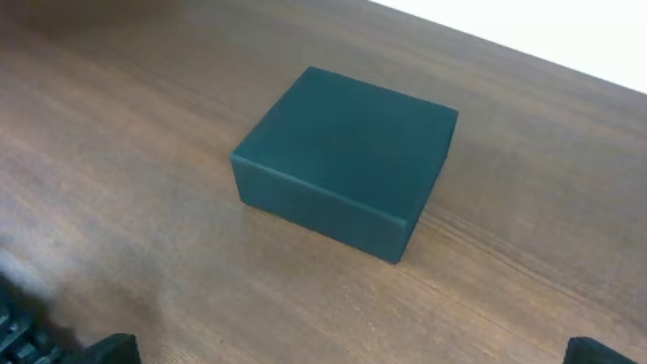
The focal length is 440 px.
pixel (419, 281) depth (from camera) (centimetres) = 46.0
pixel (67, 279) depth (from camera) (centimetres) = 48.3
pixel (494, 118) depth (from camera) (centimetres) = 62.6
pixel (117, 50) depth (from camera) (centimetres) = 76.0
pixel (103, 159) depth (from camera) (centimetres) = 59.6
